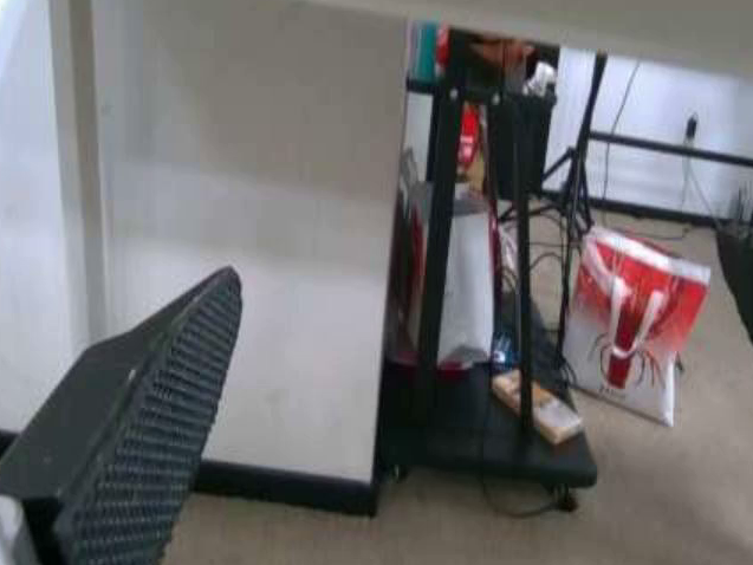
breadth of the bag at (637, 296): 0.9 ft
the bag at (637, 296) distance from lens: 4.4 ft
